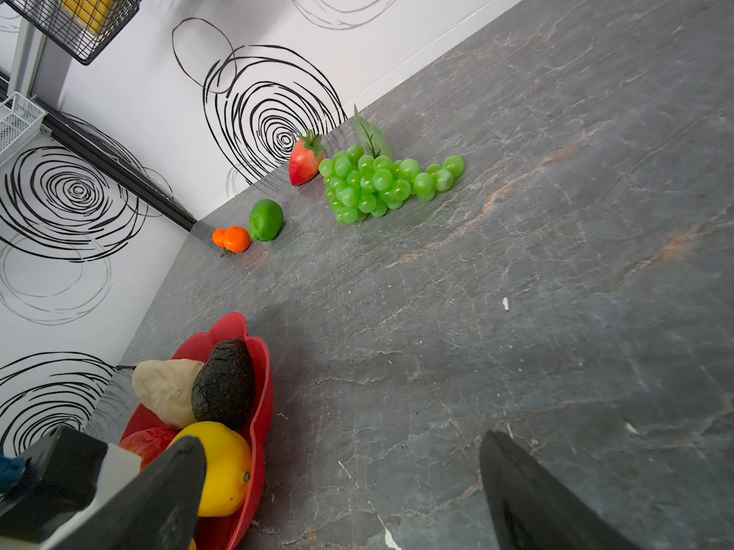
[request] For a time-of-flight sensor at the lens, would the avocado or the red strawberry at (x=306, y=155) return its echo earlier? Answer the red strawberry at (x=306, y=155) or the avocado.
[reply] The avocado.
[request] If the image were displayed upside down on a monitor, which of the avocado or the red strawberry at (x=306, y=155) would a viewer see further up the screen?
[reply] The avocado.
[request] If this scene were split into depth-ordered layers for compositing, would the layer for the avocado sit above the layer for the red strawberry at (x=306, y=155)?
[reply] Yes.
[request] Seen from the wrist camera, should the robot steer its gripper left or right to approach the avocado?
[reply] Left.
[request] The avocado would end up on which side, right or left, if the picture were turned through 360°?
[reply] Left.
